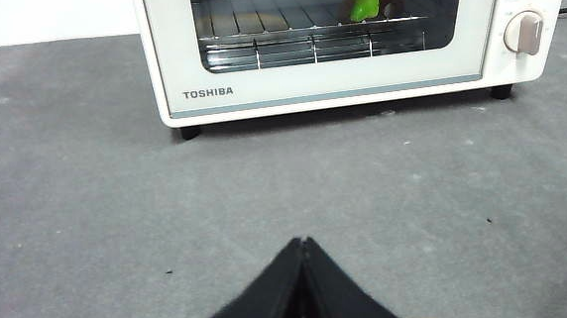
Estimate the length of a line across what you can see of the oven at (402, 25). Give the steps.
Real size ~ 35.3 cm
Endpoints: (140, 25), (554, 25)
Size in the image = 554 - 140 = 414 px
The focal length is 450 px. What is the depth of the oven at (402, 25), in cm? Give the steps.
Depth = focal length * real size / size in the image = 450 * 35.3 / 414 = 38.4 cm
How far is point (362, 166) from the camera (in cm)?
37.6
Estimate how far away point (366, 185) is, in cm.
35.5
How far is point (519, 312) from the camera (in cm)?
25.3
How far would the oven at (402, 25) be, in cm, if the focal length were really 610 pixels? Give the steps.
Depth = focal length * real size / size in the image = 610 * 35.3 / 414 = 52.0 cm
